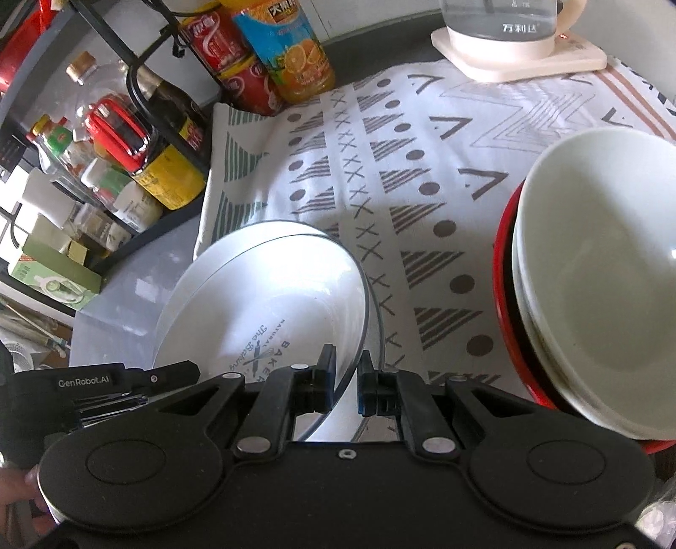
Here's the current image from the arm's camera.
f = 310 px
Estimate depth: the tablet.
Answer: no tablet in this image
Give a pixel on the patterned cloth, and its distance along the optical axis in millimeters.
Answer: (422, 178), 260 mm
